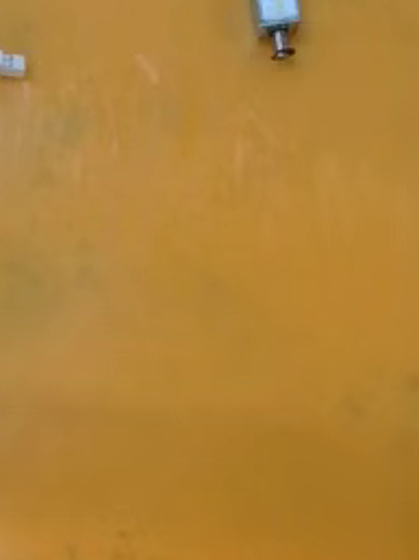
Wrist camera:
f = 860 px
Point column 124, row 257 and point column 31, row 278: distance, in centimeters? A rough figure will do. 3
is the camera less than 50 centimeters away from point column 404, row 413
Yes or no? Yes.
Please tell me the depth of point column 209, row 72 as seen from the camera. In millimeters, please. 246
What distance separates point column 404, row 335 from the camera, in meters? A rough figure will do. 0.25
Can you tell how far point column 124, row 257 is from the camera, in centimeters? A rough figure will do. 24
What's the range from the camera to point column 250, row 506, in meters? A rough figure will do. 0.24
